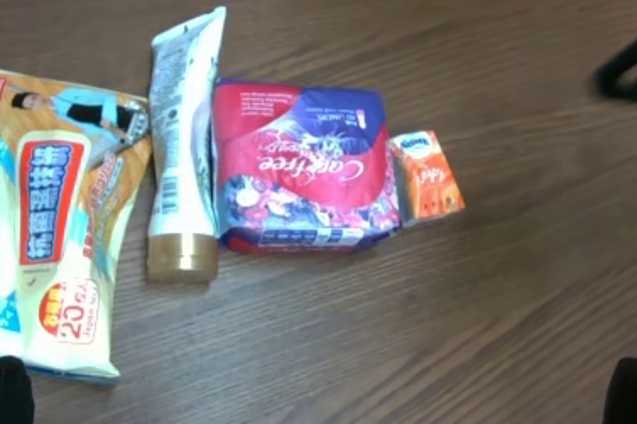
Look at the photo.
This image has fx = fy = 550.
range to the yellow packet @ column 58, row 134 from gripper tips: 13.0 inches
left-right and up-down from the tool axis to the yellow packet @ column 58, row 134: left: 6.7 inches, then down: 2.1 inches
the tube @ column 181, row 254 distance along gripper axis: 9.1 inches
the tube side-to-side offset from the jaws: left: 3.2 inches
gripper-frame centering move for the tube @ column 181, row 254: left: 3.2 inches, then down: 4.7 inches
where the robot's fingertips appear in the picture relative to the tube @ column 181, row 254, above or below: below
